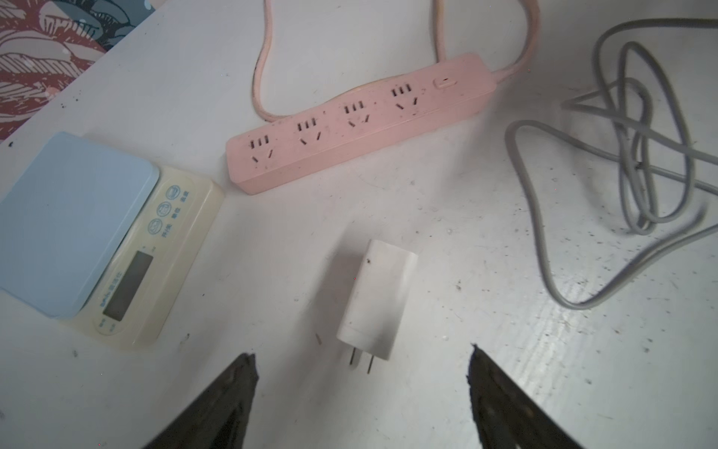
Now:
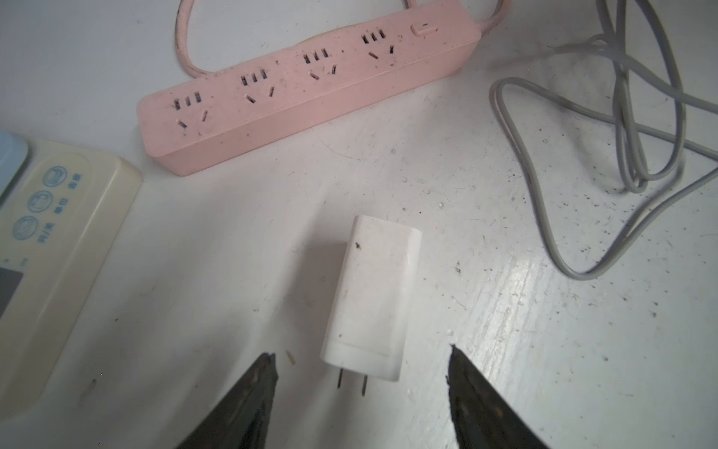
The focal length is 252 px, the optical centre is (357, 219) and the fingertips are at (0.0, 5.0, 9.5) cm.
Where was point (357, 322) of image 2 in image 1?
[363, 315]
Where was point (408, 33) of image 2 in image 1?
[431, 87]
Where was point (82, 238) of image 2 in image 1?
[187, 236]
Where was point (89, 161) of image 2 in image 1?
[193, 183]
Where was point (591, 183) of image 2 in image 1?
[597, 221]
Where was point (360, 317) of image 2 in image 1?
[365, 312]
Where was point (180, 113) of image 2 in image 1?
[254, 151]
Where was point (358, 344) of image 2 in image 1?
[362, 330]
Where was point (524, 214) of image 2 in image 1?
[525, 245]
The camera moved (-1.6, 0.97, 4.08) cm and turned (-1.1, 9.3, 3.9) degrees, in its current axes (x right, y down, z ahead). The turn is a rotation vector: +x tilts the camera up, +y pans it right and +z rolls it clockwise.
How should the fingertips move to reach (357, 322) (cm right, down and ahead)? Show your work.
Same point in image 1: (363, 315)
Lens distortion: small
Corrected for the turn = (363, 315) rotated by (1.1, -9.3, -3.9) degrees = (328, 311)
Shift in x = 328 - 357 = -29 px
Pixels from centre = 328 - 357 = -29 px
Depth = (focal length × move right - pixels from centre × move ahead) / shift = (252 × (-1.6) - (-29) × 4.08) / (-29) = (-403.2 - (-118.32)) / (-29) = -284.88 / (-29) = 9.8 cm
Right of the camera ≈ 0.0 cm
Down from the camera ≈ 3.8 cm
From the fingertips = (right, down, depth) - fingertips = (0.0, 3.8, 9.8) - (0.0, 5.0, 9.5) = (0.0, -1.2, 0.3) cm
If I closed now, would that point be between the fingertips? maybe
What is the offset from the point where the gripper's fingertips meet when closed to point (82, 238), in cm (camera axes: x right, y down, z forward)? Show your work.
Same point in image 1: (187, 236)
Lens distortion: small
Corrected for the turn = (187, 236) rotated by (1.1, -9.3, -3.9) degrees = (122, 248)
Shift in x = 122 - 82 = 40 px
Pixels from centre = 122 - 357 = -235 px
Depth = (focal length × move right - pixels from centre × move ahead) / shift = (252 × (-1.6) - (-235) × 4.08) / 40 = (-403.2 - (-958.8)) / 40 = 555.6 / 40 = 13.9 cm
Right of the camera = (x - centre x) × depth / focal length = (82 - 357) × 13.9 / 252 = -15.2 cm
Down from the camera = (y - centre y) × depth / focal length = (238 - 219) × 13.9 / 252 = 1.0 cm
From the fingertips = (right, down, depth) - fingertips = (-15.2, 1.0, 13.9) - (0.0, 5.0, 9.5) = (-15.2, -4.0, 4.4) cm
If I closed now, would that point be between the fingertips? no
